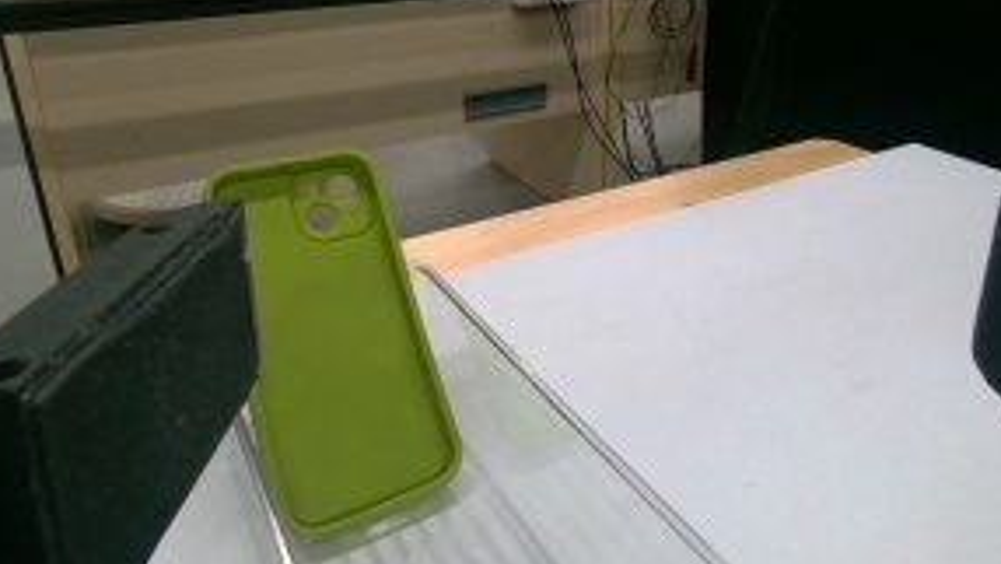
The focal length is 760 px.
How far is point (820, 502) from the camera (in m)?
0.31
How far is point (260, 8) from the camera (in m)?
1.07
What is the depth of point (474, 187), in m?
2.25
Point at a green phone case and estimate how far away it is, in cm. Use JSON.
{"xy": [355, 425], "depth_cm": 31.1}
